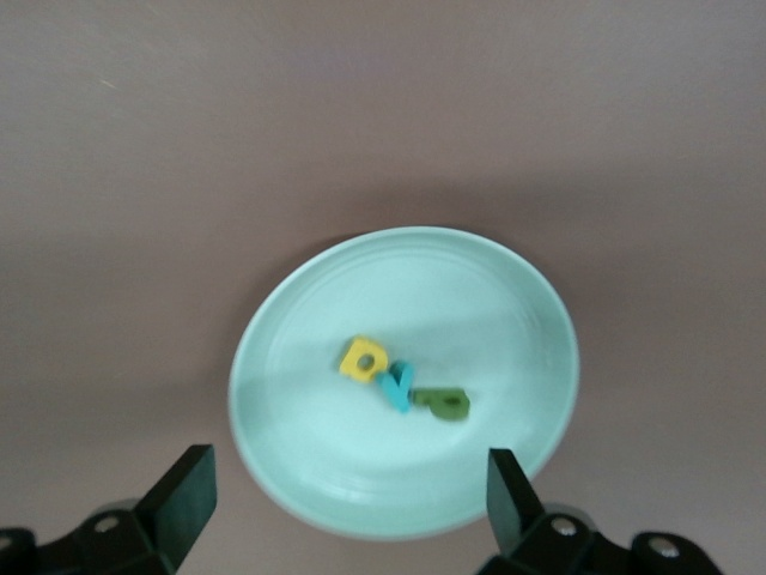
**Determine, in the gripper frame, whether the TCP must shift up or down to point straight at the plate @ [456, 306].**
Up

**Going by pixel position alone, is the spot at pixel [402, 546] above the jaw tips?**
No

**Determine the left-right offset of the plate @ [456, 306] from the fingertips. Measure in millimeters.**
Right 53 millimeters

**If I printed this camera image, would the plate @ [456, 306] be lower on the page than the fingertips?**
No

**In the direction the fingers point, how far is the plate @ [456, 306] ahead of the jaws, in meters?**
0.111 meters

